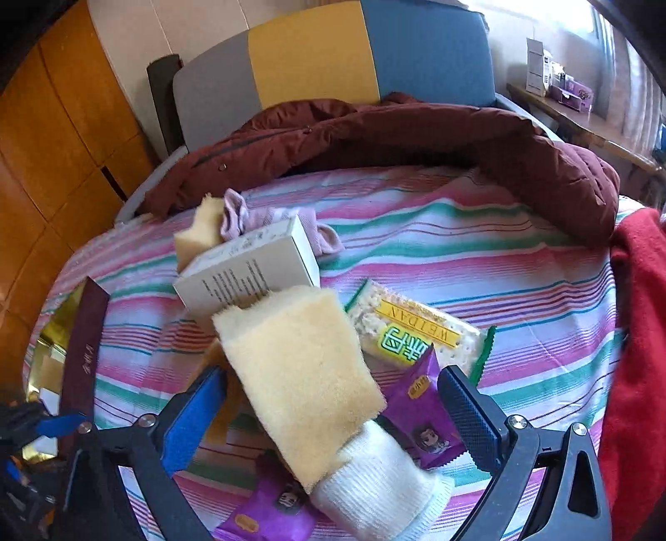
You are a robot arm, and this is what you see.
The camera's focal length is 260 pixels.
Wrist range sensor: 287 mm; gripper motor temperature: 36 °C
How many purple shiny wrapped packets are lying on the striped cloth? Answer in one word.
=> Two
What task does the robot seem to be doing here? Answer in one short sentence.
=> It seems to be picking up or sorting assorted items on a striped cloth.
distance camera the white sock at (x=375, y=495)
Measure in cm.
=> 8.5 centimetres
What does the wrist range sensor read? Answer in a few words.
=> 287 mm
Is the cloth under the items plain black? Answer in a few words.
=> No, it has colourful stripes.
